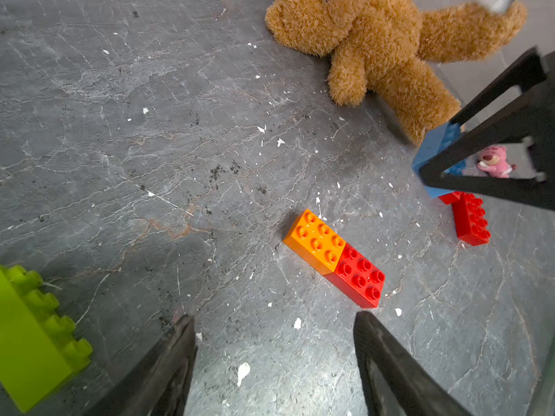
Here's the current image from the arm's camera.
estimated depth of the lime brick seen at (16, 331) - 11 centimetres
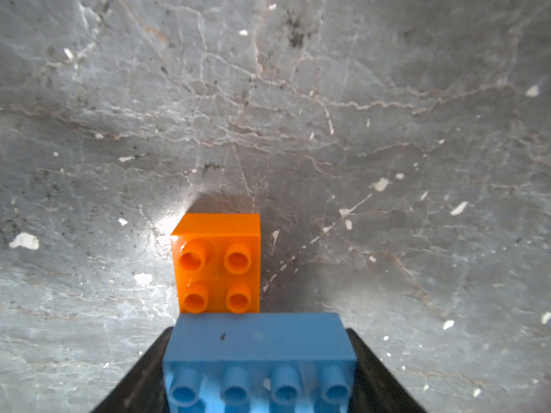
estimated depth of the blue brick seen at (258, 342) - 8 centimetres
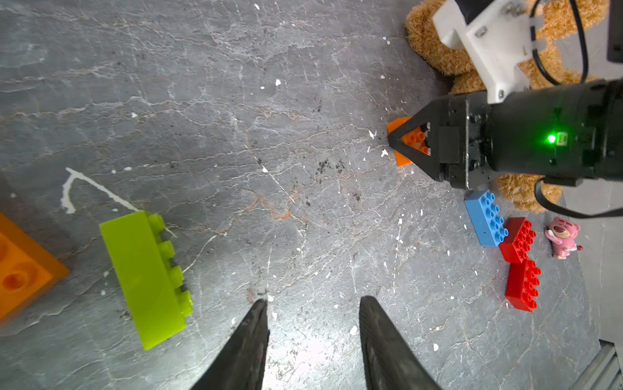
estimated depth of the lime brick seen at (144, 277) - 12 centimetres
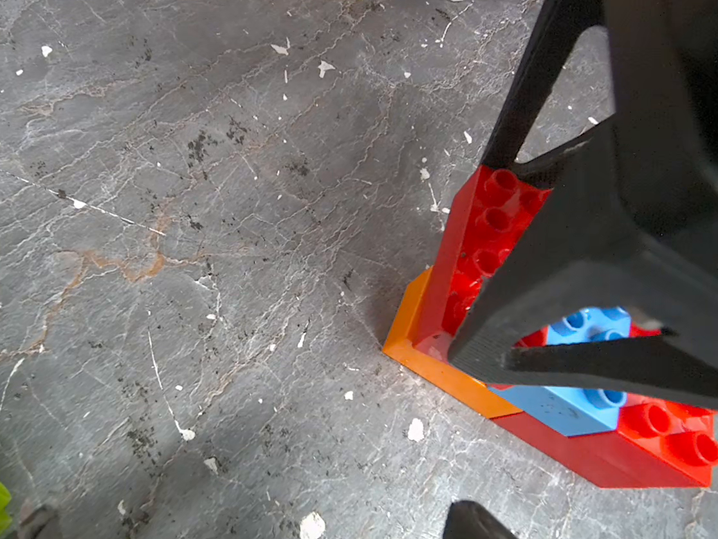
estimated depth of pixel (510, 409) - 17 centimetres
